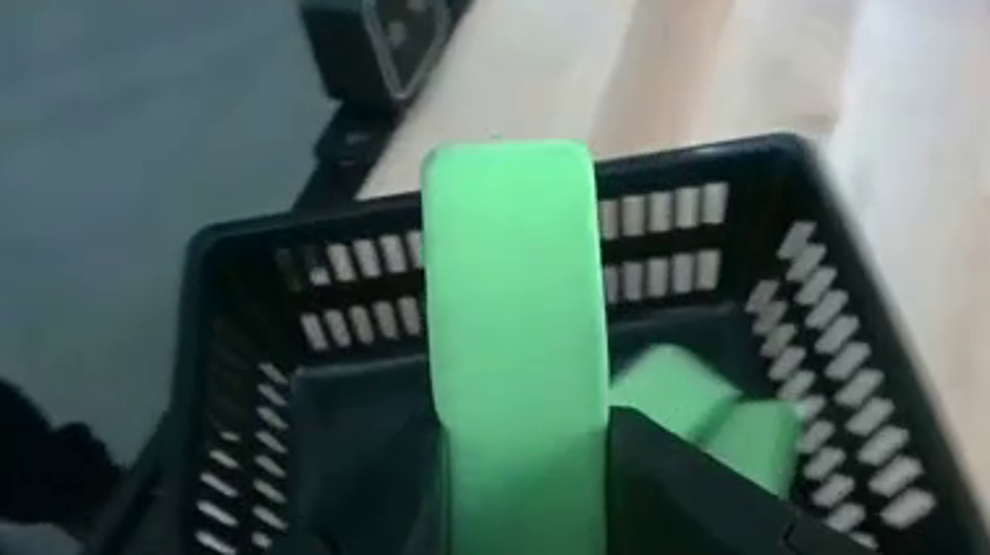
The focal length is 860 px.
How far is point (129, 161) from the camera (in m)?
1.499
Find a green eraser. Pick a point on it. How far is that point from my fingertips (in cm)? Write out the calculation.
Where the fingertips would meet: at (540, 456), depth: about 10.9 cm
Green eraser: at (517, 302), depth: about 9.8 cm
Forward = object depth - fingertip depth = 9.8 - 10.9 = -1.1 cm
Right of the fingertips: about -0.4 cm
Down from the fingertips: about -2.0 cm
Distance = sqrt(forward^2 + right^2 + down^2) = sqrt((-1.1)^2 + (-0.4)^2 + (-2.0)^2) = 2.3 cm
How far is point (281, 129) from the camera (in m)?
1.486
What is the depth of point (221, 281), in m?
0.214
